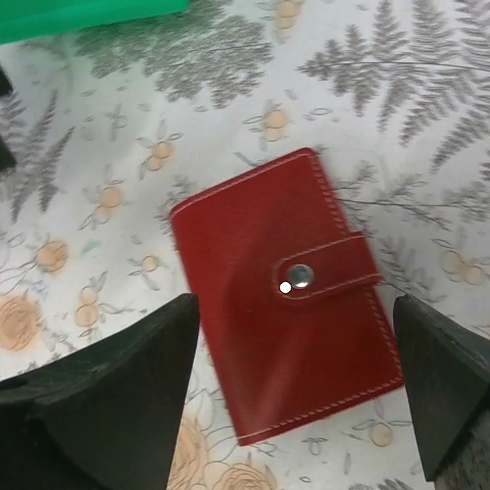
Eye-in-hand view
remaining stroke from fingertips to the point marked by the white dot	2 centimeters
